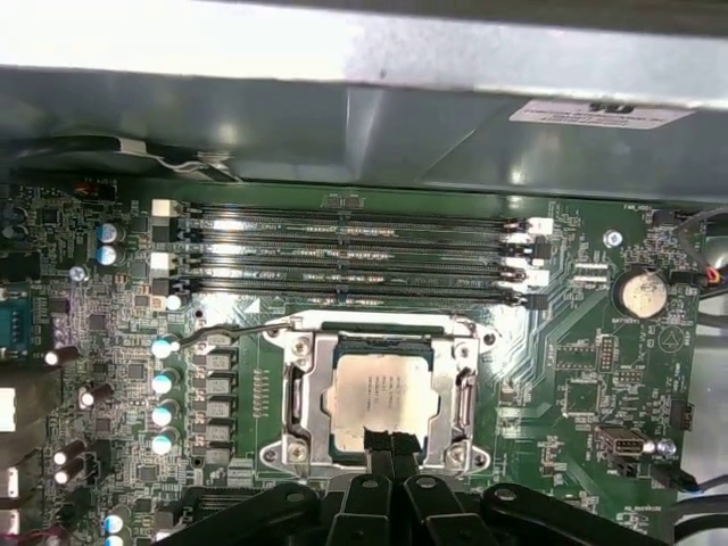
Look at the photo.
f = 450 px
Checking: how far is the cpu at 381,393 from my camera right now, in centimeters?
19.2
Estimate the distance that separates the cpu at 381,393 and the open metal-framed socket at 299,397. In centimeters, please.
3.5
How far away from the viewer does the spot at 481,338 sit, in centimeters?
20.0
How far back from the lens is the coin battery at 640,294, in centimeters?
19.6
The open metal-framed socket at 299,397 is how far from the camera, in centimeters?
19.3
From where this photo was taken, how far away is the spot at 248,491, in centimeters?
20.1
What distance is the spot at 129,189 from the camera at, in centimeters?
18.9
